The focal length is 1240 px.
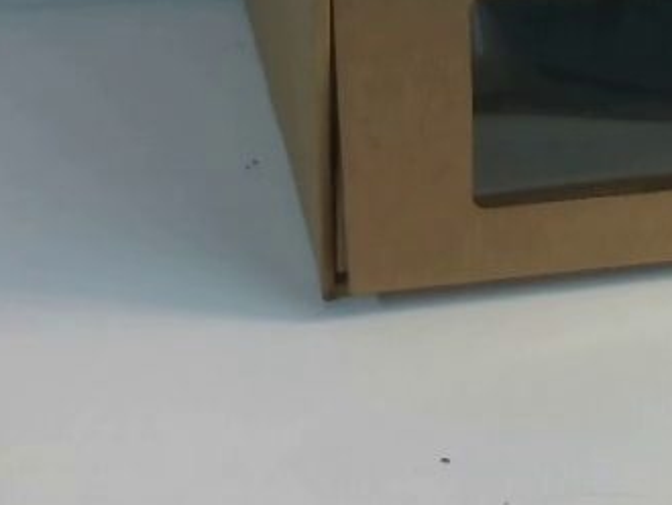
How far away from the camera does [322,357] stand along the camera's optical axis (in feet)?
1.48

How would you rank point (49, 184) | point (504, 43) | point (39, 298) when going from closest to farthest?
point (504, 43) → point (39, 298) → point (49, 184)

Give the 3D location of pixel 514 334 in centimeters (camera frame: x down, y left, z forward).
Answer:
(3.1, -6.6, 45.5)

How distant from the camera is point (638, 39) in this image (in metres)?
0.44

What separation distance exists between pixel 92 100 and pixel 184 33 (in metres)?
0.10

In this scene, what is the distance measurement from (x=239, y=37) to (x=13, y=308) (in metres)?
0.30

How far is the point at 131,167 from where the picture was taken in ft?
1.96

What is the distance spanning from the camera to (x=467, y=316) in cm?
46.8

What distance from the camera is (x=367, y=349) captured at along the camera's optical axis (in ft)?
1.49

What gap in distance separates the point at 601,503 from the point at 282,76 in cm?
27.5

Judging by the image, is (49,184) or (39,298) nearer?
(39,298)

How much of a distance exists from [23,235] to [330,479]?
0.22 meters

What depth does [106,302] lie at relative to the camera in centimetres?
49.2

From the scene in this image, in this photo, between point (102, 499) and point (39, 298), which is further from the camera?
point (39, 298)

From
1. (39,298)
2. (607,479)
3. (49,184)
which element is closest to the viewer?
(607,479)

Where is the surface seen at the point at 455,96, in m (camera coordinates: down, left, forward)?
(-0.055, -0.042, 0.436)

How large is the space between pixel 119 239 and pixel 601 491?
0.25 metres

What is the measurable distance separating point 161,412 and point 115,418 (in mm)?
15

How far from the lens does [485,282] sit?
0.49 m

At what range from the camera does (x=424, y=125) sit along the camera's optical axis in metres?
0.44

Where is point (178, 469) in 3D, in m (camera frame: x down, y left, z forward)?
(0.069, 0.050, 0.400)

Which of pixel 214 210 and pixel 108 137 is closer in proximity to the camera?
pixel 214 210

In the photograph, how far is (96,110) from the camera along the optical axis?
66.0cm
